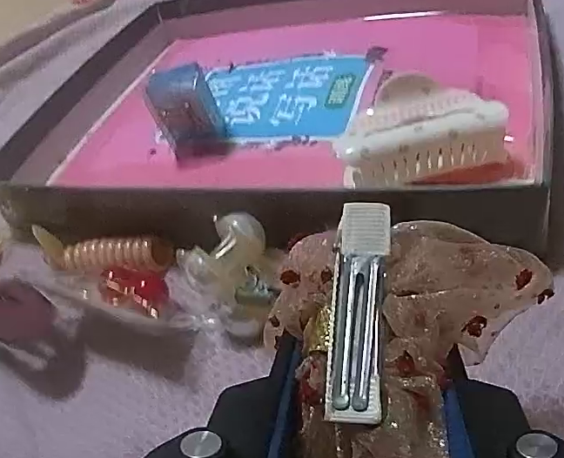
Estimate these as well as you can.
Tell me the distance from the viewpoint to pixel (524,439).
About 7.5 centimetres
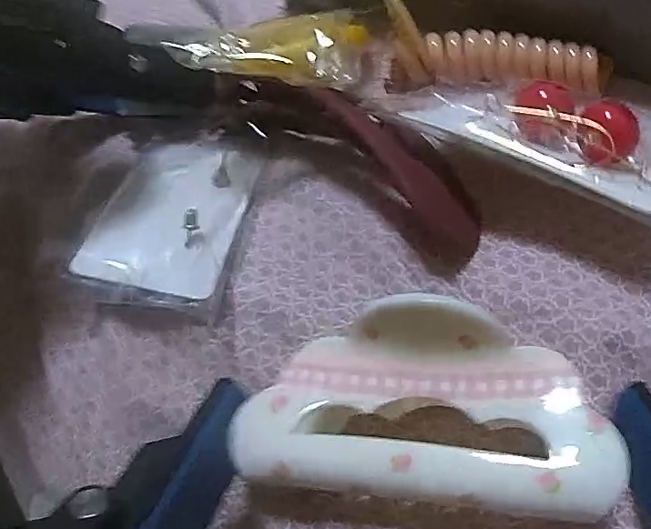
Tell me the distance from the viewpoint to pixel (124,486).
About 8.3 centimetres
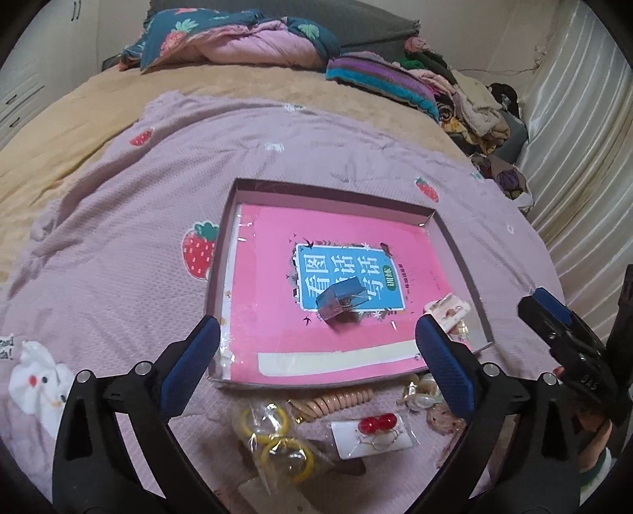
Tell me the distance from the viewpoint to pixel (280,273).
About 25.1 centimetres
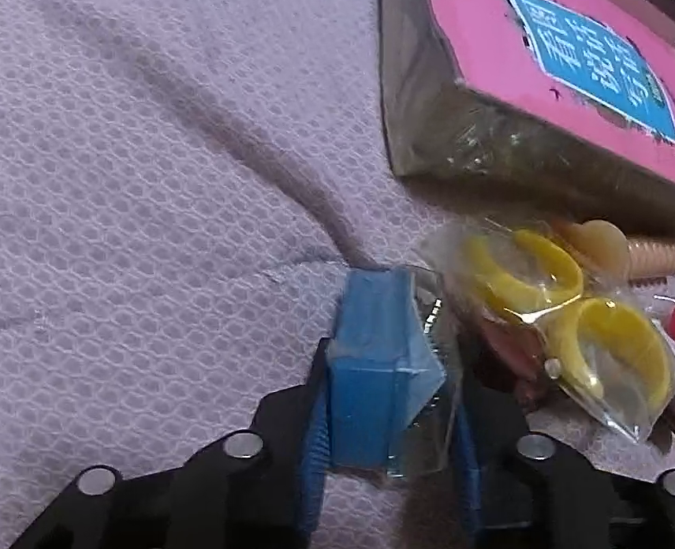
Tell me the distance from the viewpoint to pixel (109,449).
About 9.1 centimetres
